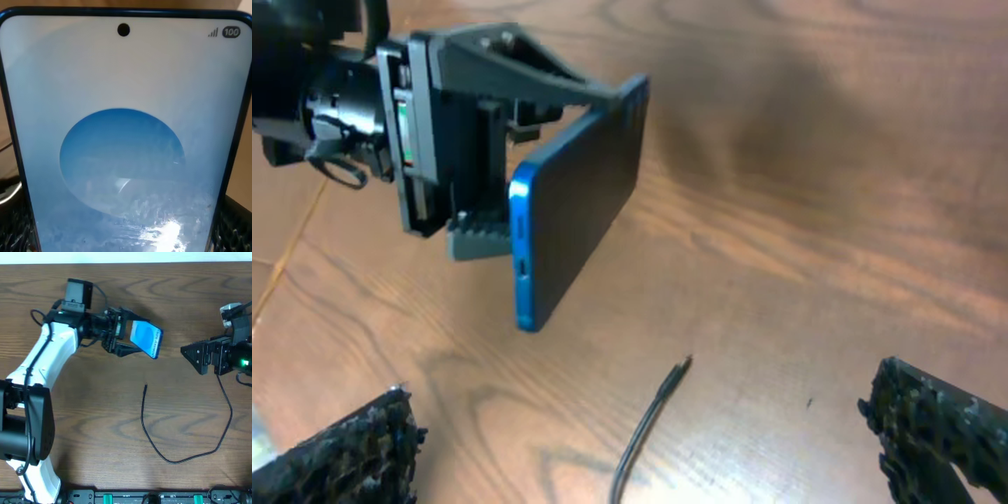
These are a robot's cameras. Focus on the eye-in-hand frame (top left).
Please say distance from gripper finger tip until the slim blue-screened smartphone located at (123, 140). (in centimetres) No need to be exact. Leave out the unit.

4

